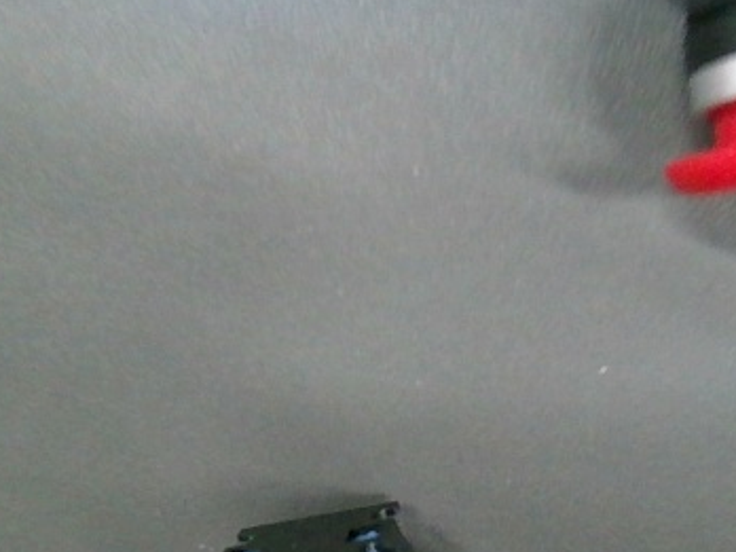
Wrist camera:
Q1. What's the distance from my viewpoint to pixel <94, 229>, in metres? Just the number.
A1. 0.161

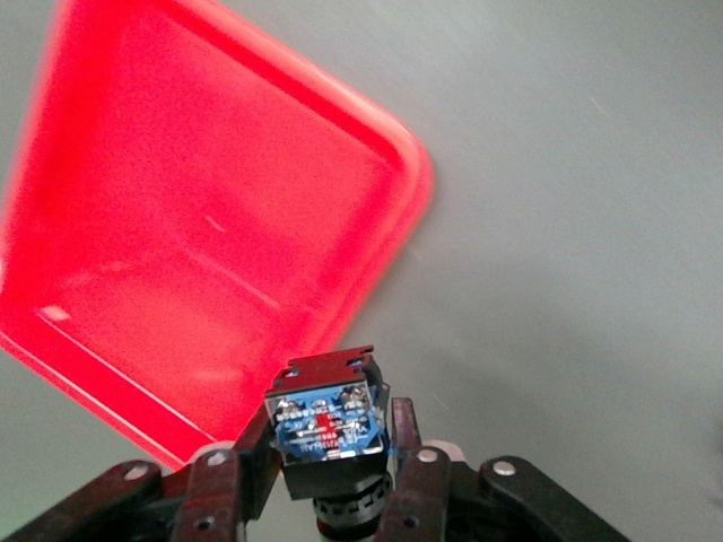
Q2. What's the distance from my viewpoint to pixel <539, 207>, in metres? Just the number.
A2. 0.278

